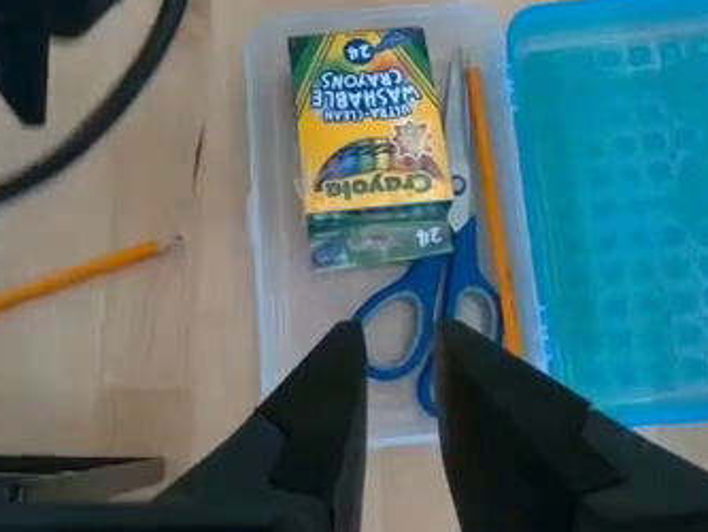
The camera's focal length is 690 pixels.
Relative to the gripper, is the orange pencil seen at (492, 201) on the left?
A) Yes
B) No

B) No

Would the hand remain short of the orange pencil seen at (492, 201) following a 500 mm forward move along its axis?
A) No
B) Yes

A) No

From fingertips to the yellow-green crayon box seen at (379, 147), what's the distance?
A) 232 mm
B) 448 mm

A) 232 mm

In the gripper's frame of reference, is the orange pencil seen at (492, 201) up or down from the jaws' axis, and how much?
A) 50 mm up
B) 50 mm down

B) 50 mm down

